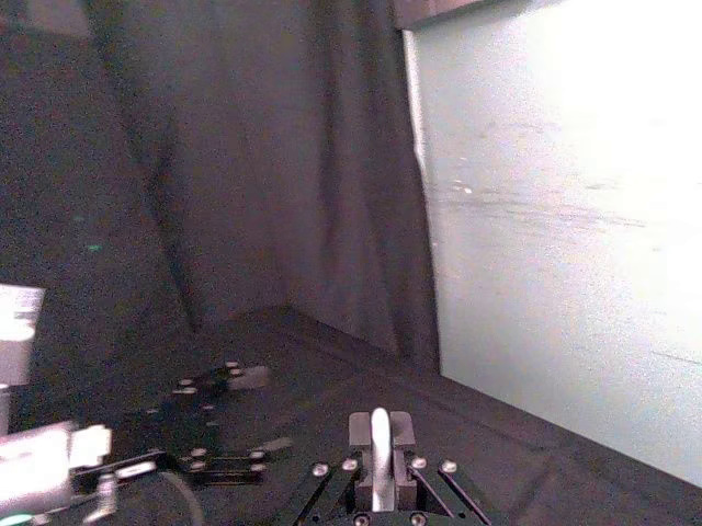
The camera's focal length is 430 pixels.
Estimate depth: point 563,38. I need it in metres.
0.607
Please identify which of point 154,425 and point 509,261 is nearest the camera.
point 154,425
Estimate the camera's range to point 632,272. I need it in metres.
0.630
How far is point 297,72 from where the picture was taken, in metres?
0.757
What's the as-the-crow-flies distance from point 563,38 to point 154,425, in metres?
0.693
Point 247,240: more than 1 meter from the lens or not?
no
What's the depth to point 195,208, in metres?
0.752
